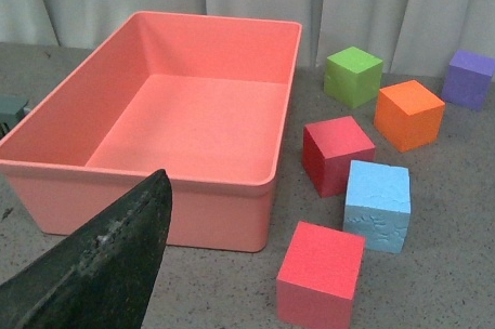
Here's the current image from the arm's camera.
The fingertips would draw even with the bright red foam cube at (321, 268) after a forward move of 15.0 cm.
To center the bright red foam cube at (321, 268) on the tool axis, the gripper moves 0.1 cm left and 21.0 cm down.
